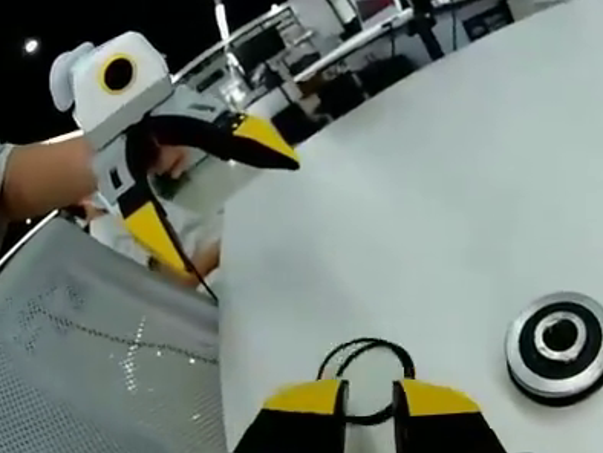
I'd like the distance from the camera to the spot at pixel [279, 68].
315.2 cm
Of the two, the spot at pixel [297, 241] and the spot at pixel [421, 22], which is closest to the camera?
the spot at pixel [297, 241]
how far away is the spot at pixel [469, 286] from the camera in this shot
14.1 cm
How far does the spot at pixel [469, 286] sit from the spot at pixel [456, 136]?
16.8 cm
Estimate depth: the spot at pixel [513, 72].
29.8 cm
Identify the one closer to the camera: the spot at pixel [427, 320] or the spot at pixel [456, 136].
the spot at pixel [427, 320]
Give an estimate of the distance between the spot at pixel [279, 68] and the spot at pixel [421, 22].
295.6 cm
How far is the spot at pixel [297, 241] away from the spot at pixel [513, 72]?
32.3 cm
